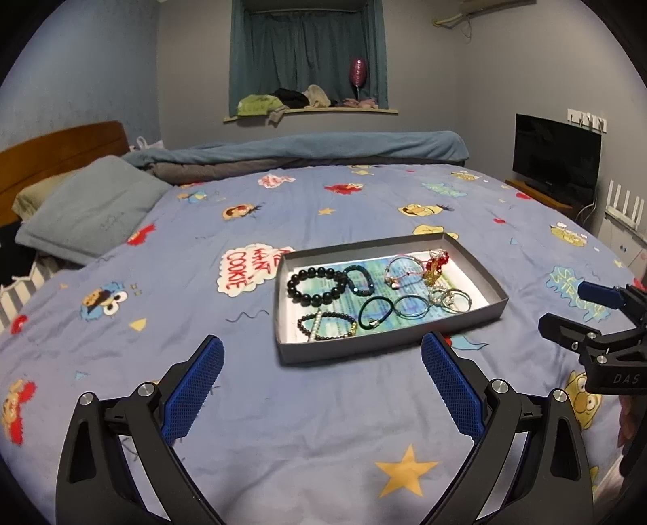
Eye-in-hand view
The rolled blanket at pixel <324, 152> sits 1098 millimeters from the camera.
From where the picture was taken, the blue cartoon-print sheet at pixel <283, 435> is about 184 millimeters away.
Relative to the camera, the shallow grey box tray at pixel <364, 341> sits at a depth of 251 millimeters.
